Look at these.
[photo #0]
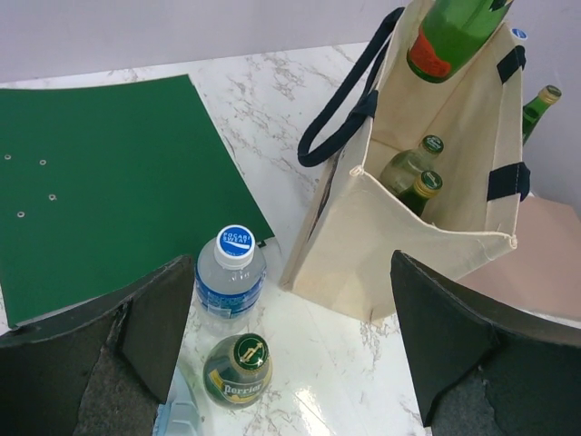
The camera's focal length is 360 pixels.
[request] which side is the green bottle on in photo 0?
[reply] right
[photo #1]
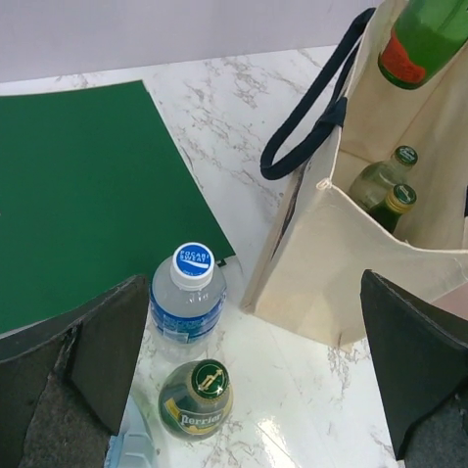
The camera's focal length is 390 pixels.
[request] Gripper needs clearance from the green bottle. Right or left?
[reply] left
